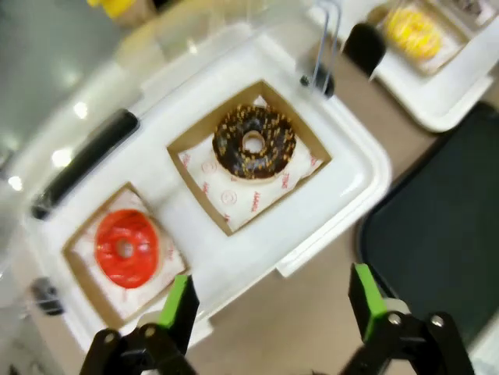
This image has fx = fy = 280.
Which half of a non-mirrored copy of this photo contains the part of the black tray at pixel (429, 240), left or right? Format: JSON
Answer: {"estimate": "right"}
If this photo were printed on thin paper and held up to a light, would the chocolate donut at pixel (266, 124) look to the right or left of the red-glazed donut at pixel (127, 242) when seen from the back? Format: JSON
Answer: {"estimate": "left"}
